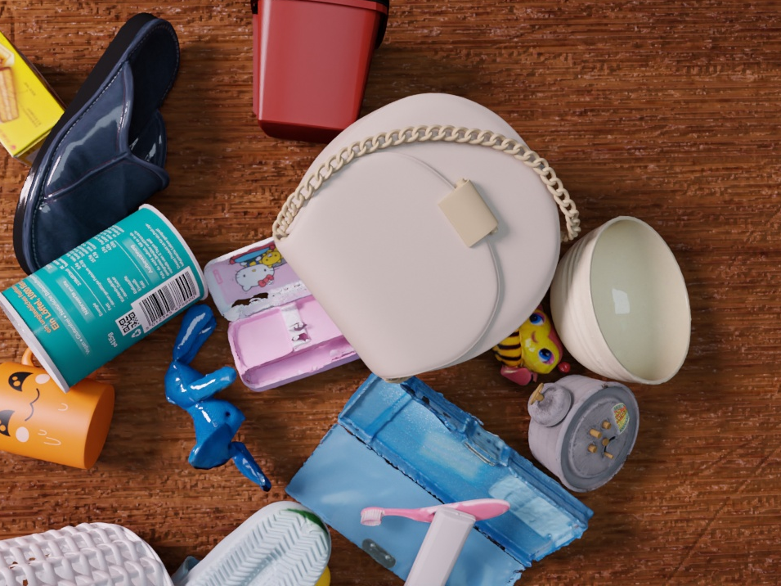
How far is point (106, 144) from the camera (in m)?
0.634
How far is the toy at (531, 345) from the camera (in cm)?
70.1
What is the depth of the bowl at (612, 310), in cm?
68.7
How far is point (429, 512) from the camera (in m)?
0.657
